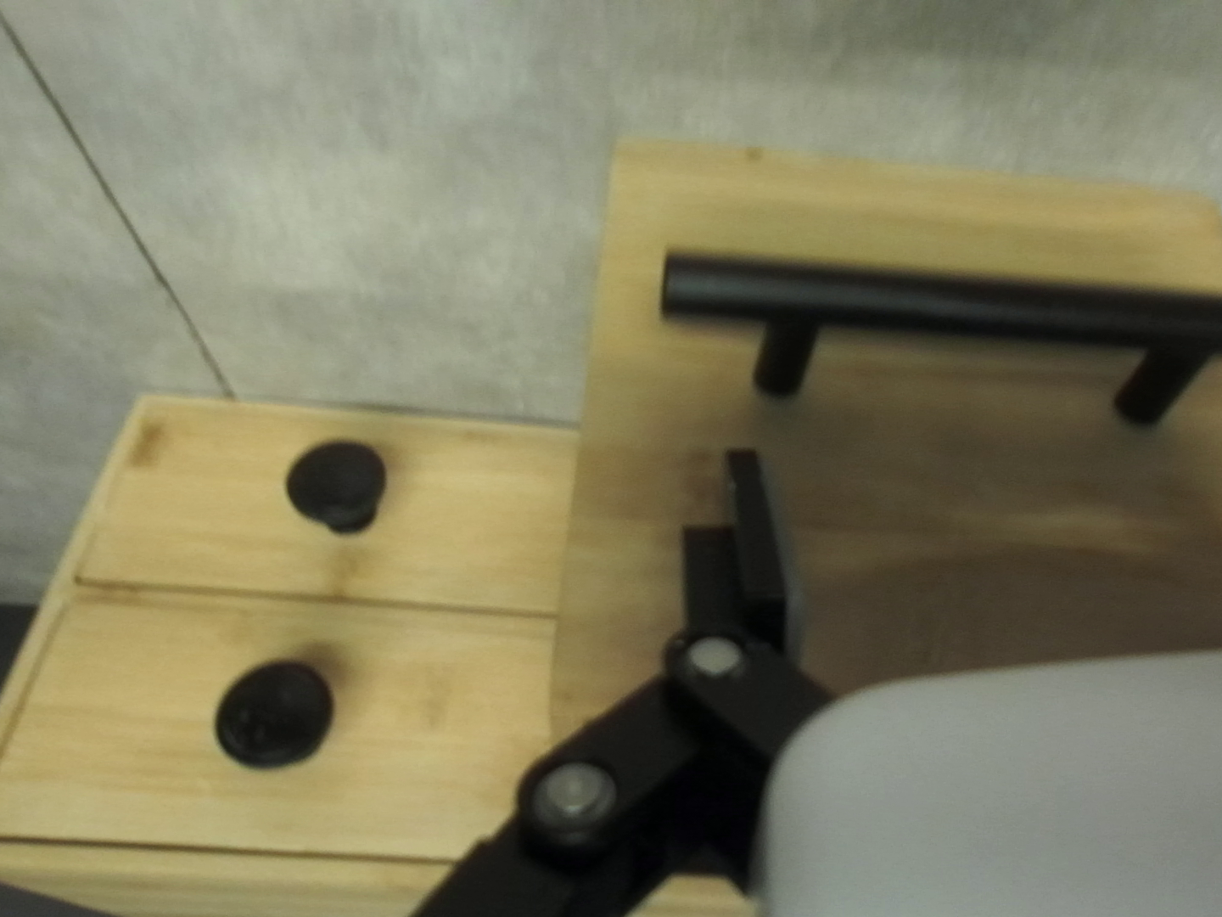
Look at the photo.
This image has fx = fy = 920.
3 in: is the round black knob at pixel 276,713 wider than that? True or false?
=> false
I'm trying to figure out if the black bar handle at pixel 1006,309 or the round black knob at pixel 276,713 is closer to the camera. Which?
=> Pretty sure it's the black bar handle.
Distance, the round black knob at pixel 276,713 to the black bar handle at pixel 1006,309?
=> Estimated: 219 mm.
